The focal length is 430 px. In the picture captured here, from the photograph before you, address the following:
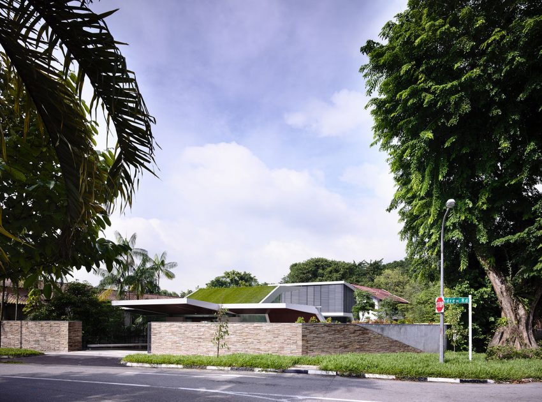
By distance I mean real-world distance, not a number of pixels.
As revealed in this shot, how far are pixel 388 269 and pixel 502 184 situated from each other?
5327cm

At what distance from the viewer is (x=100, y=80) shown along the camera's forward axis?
4035mm

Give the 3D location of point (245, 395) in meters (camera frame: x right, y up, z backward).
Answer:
(-0.60, -4.61, -10.12)

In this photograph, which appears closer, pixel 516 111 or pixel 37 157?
pixel 37 157

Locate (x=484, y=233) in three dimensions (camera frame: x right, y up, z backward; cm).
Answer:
(1026, -155, -2056)

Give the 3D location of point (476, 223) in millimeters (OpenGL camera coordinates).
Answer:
(9814, -1084, -20469)

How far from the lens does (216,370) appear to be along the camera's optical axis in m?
16.8

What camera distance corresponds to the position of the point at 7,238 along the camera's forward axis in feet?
17.7

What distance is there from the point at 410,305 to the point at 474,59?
23.7m

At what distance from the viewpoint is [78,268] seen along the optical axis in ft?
19.8

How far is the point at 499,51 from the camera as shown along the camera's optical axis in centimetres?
1950

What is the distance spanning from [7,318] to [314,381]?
35.8 meters

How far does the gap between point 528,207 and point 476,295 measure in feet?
18.7

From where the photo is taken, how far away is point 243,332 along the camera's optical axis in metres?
21.5

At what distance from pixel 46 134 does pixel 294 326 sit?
1663 centimetres

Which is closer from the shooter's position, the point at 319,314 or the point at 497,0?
the point at 497,0

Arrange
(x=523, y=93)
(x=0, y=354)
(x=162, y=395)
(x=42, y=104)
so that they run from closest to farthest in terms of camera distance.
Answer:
(x=42, y=104) < (x=162, y=395) < (x=523, y=93) < (x=0, y=354)

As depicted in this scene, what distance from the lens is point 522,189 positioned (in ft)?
70.1

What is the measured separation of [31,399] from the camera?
9805 millimetres

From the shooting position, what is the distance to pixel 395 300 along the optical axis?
40.3m

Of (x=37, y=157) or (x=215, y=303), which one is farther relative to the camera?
(x=215, y=303)

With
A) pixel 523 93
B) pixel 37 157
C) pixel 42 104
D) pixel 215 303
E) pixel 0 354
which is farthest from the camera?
pixel 215 303

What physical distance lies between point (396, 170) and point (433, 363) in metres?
11.8
